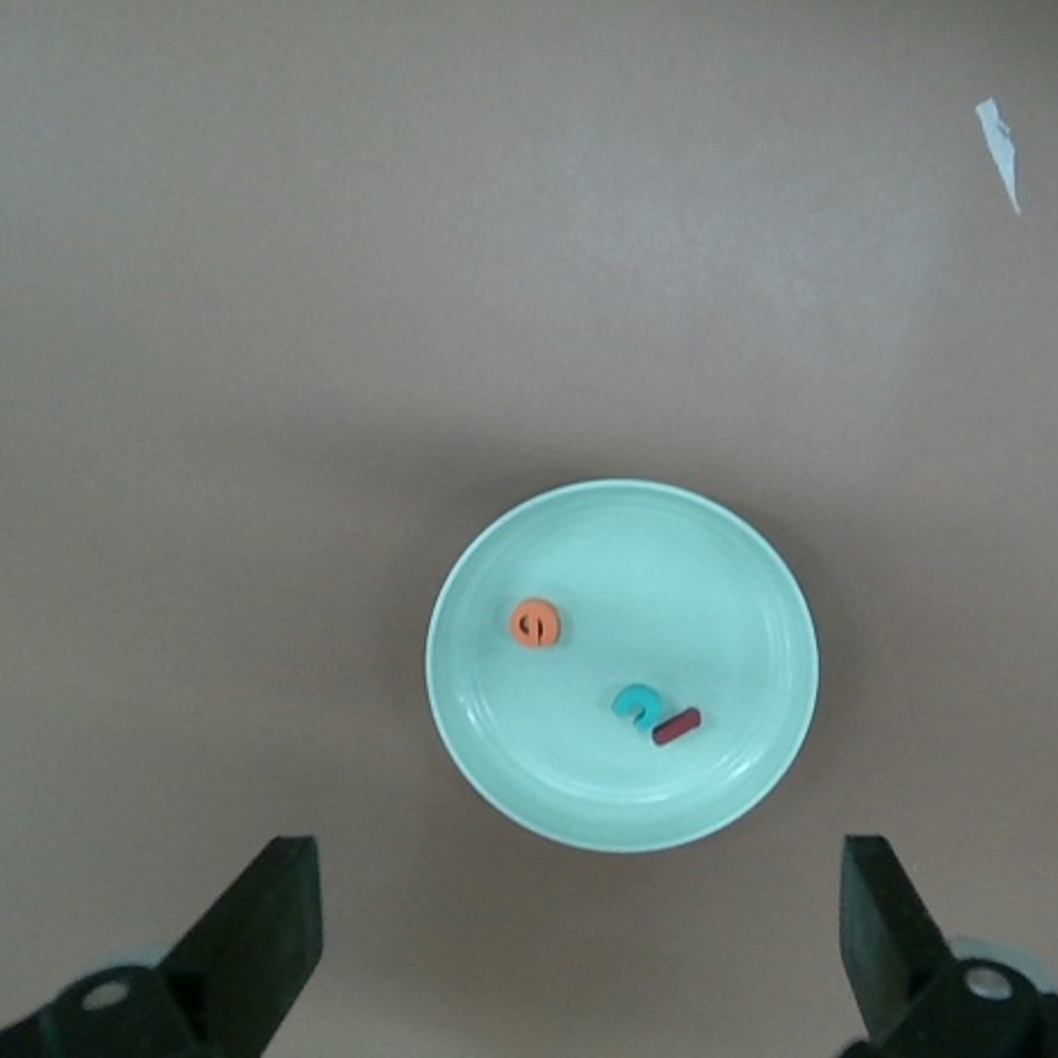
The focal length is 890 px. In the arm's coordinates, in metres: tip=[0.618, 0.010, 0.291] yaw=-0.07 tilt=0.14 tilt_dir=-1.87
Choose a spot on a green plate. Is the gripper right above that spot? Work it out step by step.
Green plate: pixel (680, 603)
Spot straight below the gripper: (635, 517)
Error right in the image ≈ 0.022 m
Error up in the image ≈ -0.047 m
Image right, in the arm's axes = (cos(yaw), sin(yaw)) = (cos(-0.07), sin(-0.07)) = (0.998, -0.070)
Image up, in the arm's axes = (-sin(yaw), cos(yaw)) = (0.070, 0.998)
Move = error right * image right + error up * image up = 0.022 * (0.998, -0.070) + (-0.047) * (0.070, 0.998) = (0.019, -0.048) m
Target = tip + move = (0.618, 0.010) + (0.019, -0.048) = (0.637, -0.038) m
Length of the move = sqrt(0.019^2 + (-0.048)^2) = 0.052 m
Lined up (within 0.02 m)? 0.052 >= 0.02, so no
